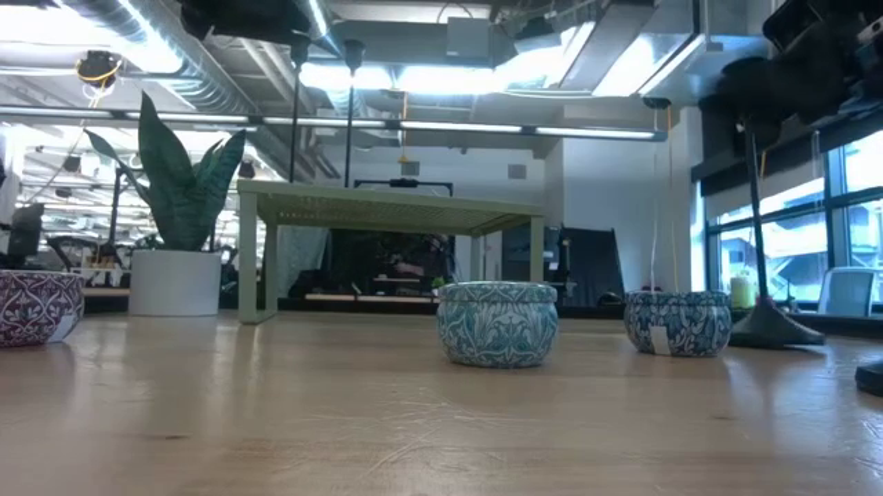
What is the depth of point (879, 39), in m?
0.32
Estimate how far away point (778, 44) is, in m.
0.41
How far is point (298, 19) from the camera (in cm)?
41.4
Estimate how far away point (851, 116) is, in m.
0.40
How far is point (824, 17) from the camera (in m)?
0.37
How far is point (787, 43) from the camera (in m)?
0.41
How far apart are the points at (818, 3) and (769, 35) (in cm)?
4.6
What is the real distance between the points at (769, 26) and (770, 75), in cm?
9.6
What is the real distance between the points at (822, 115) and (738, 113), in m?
0.07
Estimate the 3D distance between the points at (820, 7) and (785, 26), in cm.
3.1
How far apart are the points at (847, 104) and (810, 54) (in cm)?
5.7
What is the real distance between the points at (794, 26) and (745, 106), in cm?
8.2
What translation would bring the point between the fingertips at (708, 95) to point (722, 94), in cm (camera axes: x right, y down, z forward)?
0.3, 0.4, -1.4
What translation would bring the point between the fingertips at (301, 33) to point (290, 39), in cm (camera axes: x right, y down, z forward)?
-1.6, -0.1, 1.5
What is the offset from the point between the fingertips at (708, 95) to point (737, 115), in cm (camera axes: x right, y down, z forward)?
3.1, 1.3, 1.0
